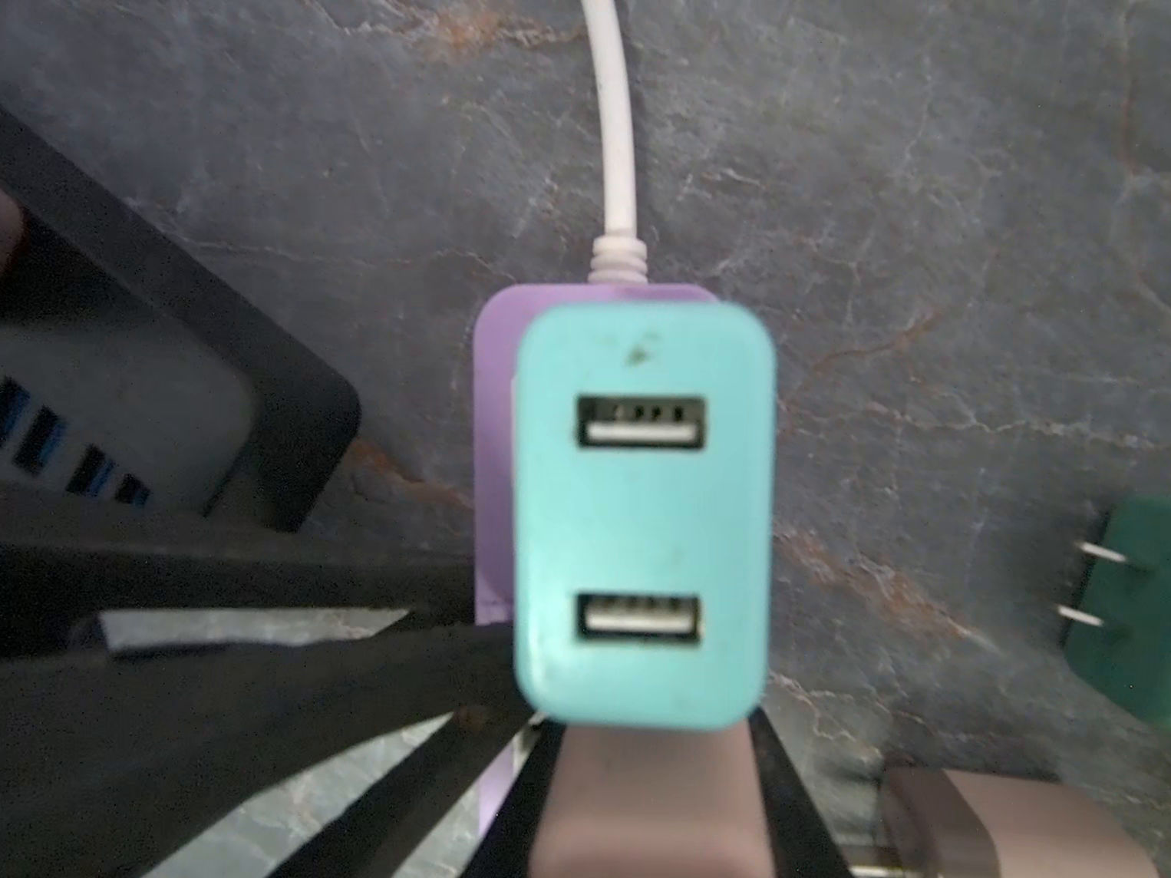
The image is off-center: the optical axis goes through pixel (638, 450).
Query: Along the camera axes (x forward, y left, z up), how far is the teal two-port plug from the camera in each direction? Give signed values in centimeters.
Result: [4.9, 0.0, 0.5]
